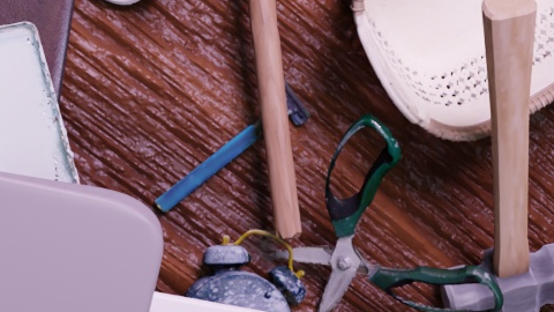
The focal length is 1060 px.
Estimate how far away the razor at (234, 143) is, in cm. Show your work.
Opposite edges: (163, 212), (298, 97)
True span across the line of sight: about 14.3 cm
Span in pixels = sqrt((298 - 163)^2 + (212 - 97)^2) = 177 px
Depth = focal length * true span / span in pixels = 1060 * 14.3 / 177 = 85.6 cm
